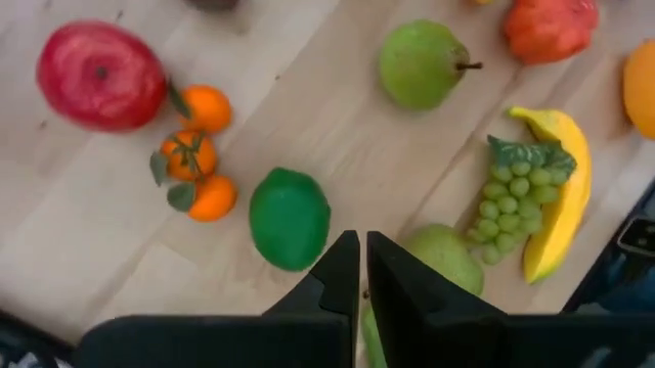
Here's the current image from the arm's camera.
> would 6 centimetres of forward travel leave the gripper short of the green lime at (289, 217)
Yep.
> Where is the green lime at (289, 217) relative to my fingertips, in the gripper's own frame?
4.3 centimetres left, 5.5 centimetres down, 13.9 centimetres forward.
